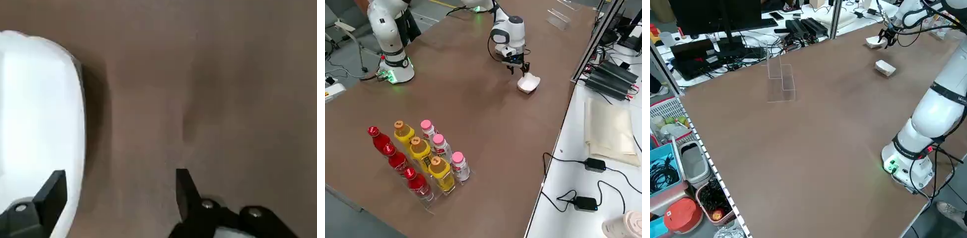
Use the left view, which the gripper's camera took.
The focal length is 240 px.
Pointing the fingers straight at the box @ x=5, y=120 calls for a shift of 103 millimeters to the left and 24 millimeters up.
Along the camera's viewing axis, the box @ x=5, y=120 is 203 millimeters out.
